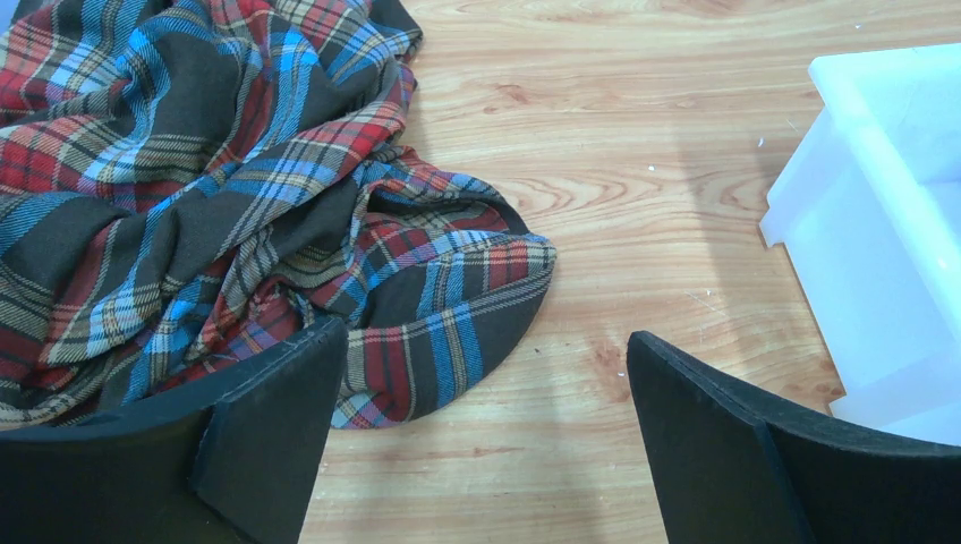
* **the plaid shirt at x=224, y=212 sideways distance from gripper:** Left 99 mm
* **fingertip distance (the white bin at x=862, y=218):** 145 mm
* **the plaid shirt at x=224, y=212 distance along gripper axis:** 51 mm
